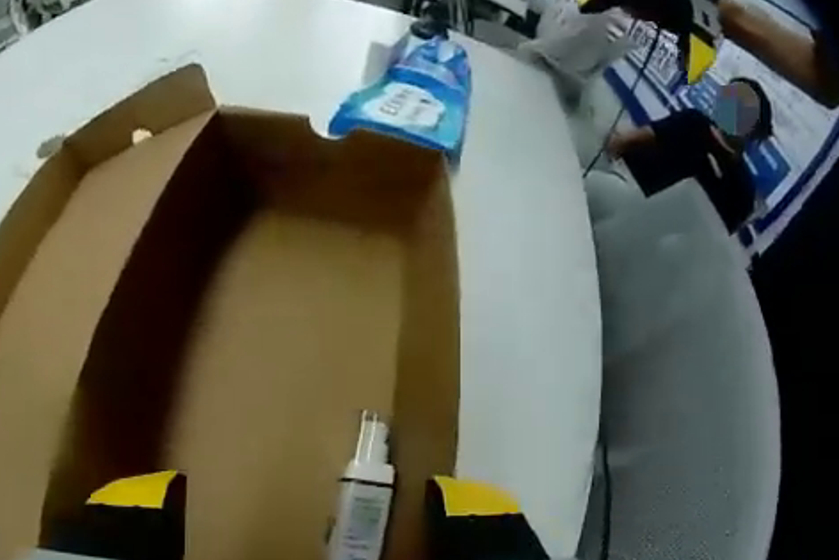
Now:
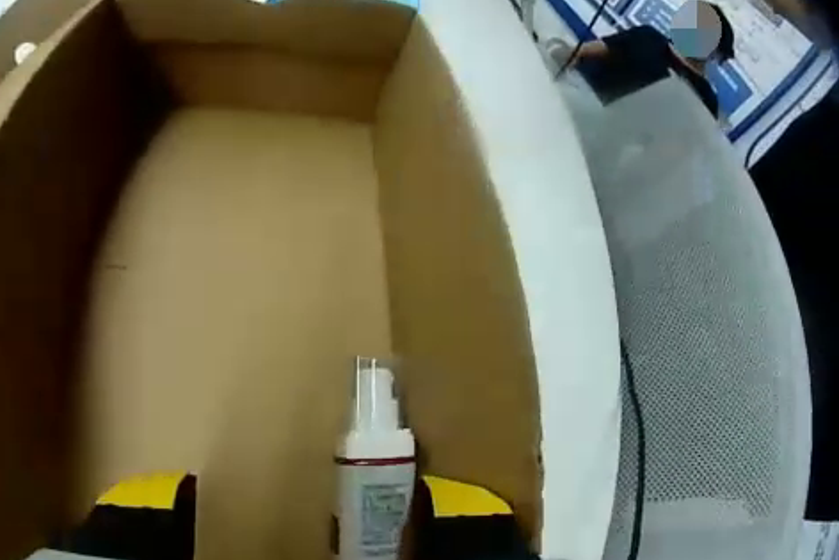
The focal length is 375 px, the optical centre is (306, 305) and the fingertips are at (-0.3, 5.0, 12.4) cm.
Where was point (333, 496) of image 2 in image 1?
[333, 504]
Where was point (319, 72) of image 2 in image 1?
[370, 191]
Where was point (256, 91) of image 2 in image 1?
[322, 201]
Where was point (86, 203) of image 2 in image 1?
[190, 277]
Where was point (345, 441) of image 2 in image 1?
[347, 466]
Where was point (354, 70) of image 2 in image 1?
[396, 194]
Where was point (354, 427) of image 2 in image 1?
[355, 457]
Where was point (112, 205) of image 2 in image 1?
[207, 280]
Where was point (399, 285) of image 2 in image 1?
[403, 366]
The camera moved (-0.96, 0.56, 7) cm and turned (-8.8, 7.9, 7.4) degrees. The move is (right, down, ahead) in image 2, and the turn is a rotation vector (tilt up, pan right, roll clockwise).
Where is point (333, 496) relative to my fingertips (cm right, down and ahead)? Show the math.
Match in image 1: (333, 504)
Lens distortion: too large to triangulate
Estimated depth ~ 13.9 cm
Right of the camera ~ 1.1 cm
Down from the camera ~ 7.8 cm
Offset = (right, down, depth) - fingertips = (1.1, 7.8, 13.9) - (-0.3, 5.0, 12.4) = (1.4, 2.8, 1.5) cm
If I closed now, would that point be between the fingertips? no
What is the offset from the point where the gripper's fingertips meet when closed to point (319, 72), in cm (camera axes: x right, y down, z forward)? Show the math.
Match in image 1: (370, 191)
Lens distortion: too large to triangulate
Estimated depth ~ 17.8 cm
Right of the camera ~ 0.7 cm
Down from the camera ~ -12.9 cm
Offset = (right, down, depth) - fingertips = (0.7, -12.9, 17.8) - (-0.3, 5.0, 12.4) = (1.0, -17.9, 5.4) cm
If I closed now, would that point be between the fingertips? no
